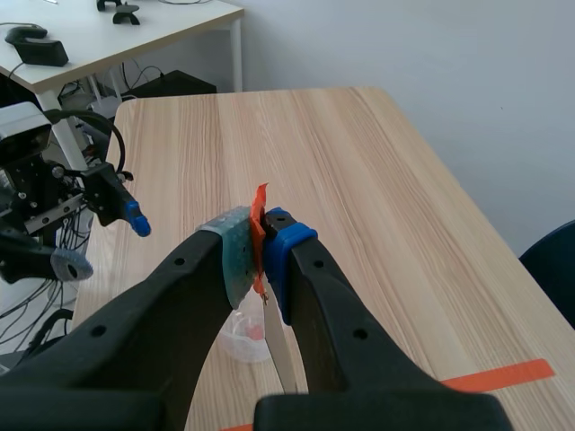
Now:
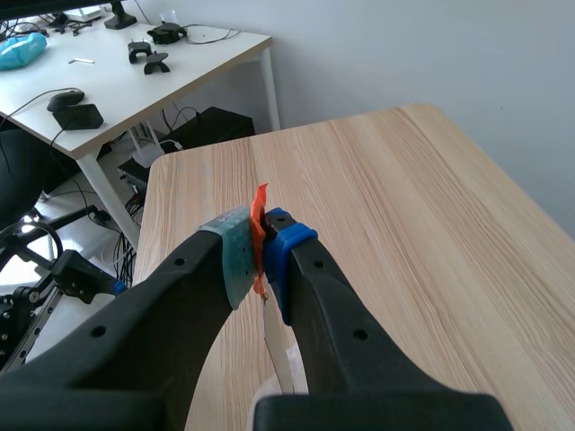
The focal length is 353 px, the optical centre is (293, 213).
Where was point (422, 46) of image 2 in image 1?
[380, 37]
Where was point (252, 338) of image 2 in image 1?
hidden
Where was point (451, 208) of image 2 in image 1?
[385, 171]
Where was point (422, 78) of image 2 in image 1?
[377, 67]
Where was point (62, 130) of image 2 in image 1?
[22, 63]
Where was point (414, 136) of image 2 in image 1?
[363, 112]
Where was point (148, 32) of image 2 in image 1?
out of view
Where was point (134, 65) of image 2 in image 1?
[101, 12]
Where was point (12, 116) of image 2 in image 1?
out of view
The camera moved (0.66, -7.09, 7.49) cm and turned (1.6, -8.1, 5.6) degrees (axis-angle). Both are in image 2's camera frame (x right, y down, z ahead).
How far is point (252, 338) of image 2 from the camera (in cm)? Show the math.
Same point in image 1: hidden, so can't triangulate
Estimated depth ≈ 42.7 cm
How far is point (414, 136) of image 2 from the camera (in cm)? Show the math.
Same point in image 1: (363, 112)
Lens distortion: small
Corrected for the turn = (363, 112) rotated by (-1.6, 8.1, -5.6) degrees = (406, 110)
Shift in y = 110 − 136 = -26 px
Pixels from centre = 110 − 213 = -103 px
Depth = (focal length × move down − pixels from centre × move ahead) ÷ shift = (353 × (-7.09) − (-103) × 7.49) ÷ (-26) = (-2502.77 − (-771.47)) ÷ (-26) = -1731.3 ÷ (-26) = 66.6 cm
